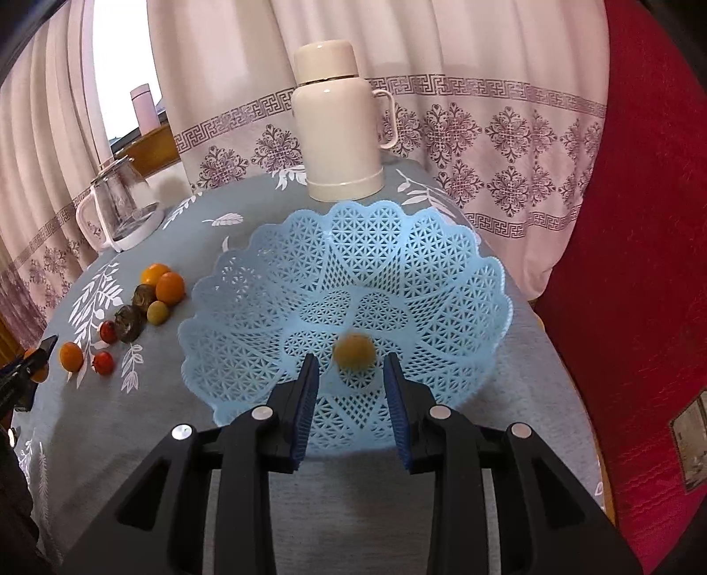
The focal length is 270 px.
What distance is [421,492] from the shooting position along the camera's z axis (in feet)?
0.356

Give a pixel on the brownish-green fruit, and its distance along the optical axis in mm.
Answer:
[354,352], 165 mm

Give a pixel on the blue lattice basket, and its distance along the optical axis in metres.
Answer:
[398, 248], 0.235 metres

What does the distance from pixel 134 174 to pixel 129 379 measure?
46.8cm

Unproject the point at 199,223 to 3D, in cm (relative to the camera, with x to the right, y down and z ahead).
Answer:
(-26.9, -12.1, 41.8)

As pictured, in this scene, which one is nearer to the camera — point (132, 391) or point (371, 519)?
point (371, 519)

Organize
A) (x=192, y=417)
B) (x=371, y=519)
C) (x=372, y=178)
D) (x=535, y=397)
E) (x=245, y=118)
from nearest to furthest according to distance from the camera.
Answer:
(x=371, y=519) < (x=535, y=397) < (x=192, y=417) < (x=372, y=178) < (x=245, y=118)

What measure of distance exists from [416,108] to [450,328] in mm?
562

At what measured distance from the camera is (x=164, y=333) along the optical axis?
0.234 meters

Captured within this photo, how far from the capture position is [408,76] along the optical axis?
1.498ft

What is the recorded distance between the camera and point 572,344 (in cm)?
76.0

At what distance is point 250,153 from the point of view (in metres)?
0.565

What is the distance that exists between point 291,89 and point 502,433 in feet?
2.075

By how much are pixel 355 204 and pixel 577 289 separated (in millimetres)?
952

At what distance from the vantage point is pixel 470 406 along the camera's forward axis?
0.140 metres

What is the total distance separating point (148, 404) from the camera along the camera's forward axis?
172 mm

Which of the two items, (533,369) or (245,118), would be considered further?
(245,118)

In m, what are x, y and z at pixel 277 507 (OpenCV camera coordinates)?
(-0.041, 0.120, 0.112)

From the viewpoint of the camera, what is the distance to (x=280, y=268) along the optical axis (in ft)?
0.786

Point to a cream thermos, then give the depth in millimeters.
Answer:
(340,124), 317 millimeters
